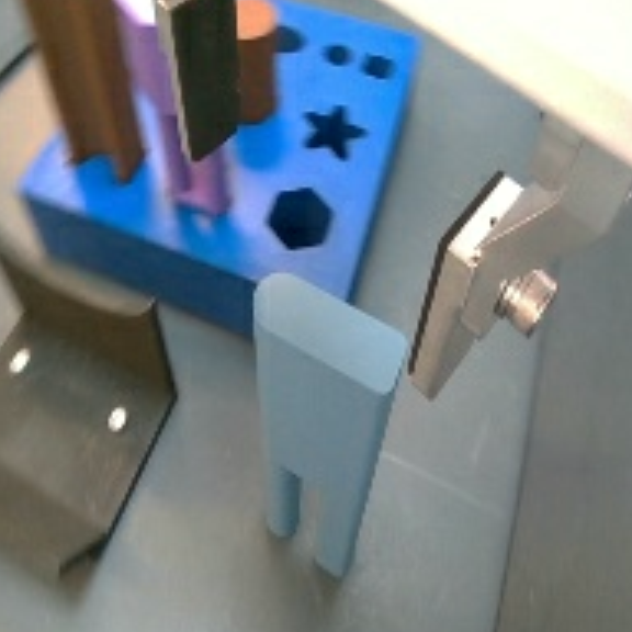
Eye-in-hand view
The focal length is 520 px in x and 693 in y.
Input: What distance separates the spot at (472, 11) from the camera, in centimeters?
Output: approx. 8.0 centimeters
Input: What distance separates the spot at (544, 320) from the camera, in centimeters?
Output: approx. 36.5 centimeters
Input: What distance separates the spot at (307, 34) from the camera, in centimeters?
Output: approx. 42.6 centimeters
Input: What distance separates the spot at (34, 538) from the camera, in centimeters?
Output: approx. 24.7 centimeters
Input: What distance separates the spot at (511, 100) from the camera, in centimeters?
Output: approx. 48.1 centimeters
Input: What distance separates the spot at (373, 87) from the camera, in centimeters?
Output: approx. 39.7 centimeters
